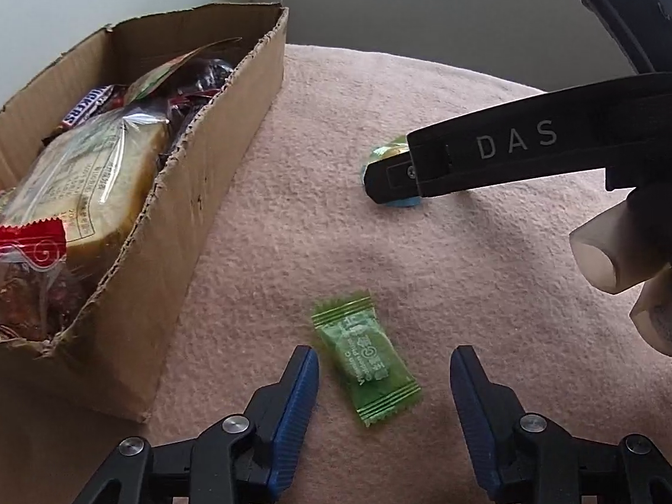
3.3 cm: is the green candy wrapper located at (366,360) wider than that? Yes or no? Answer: No.
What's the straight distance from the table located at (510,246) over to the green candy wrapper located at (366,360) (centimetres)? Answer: approx 9.8 cm
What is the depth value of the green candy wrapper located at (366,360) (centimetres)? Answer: Estimated at 12.4 cm.
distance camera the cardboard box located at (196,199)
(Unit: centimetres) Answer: Roughly 12.2 cm from the viewpoint.
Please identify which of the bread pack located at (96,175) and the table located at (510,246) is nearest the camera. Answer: The bread pack is closest.
